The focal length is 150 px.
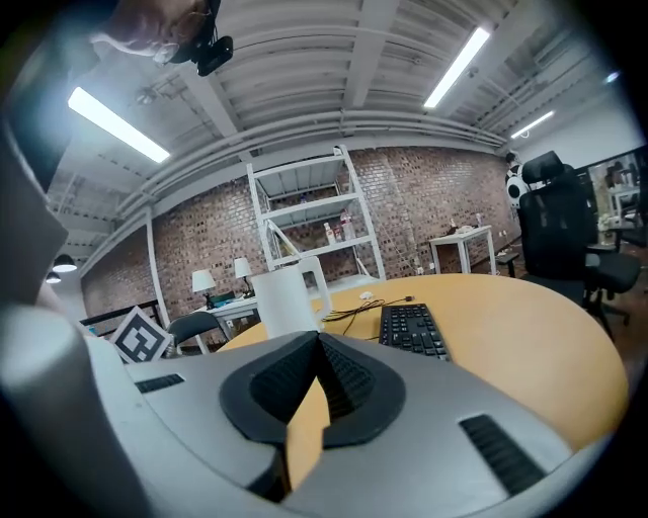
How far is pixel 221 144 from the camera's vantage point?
4.412ft

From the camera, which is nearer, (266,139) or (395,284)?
(395,284)

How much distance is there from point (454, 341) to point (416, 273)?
2.106 meters

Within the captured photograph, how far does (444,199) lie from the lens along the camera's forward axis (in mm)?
2019

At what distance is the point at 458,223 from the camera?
6.651 ft

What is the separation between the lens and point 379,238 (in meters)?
1.958

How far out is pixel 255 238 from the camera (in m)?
1.876

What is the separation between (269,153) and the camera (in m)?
1.877

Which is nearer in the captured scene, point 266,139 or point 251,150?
point 266,139

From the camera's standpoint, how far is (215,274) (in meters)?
1.834

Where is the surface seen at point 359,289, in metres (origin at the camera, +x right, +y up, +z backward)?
(0.202, -0.166, -0.760)

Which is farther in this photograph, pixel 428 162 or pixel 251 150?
pixel 428 162

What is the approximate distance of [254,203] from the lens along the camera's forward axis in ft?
4.061

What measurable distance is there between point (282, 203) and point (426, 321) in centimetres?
194.5

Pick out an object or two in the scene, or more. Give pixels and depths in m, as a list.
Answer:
- teapot [284,300]: 0.370 m

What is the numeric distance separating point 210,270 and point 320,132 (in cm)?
236.2

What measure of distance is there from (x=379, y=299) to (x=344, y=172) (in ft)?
6.322

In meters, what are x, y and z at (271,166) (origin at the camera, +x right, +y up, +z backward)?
(-0.674, 1.263, -1.883)
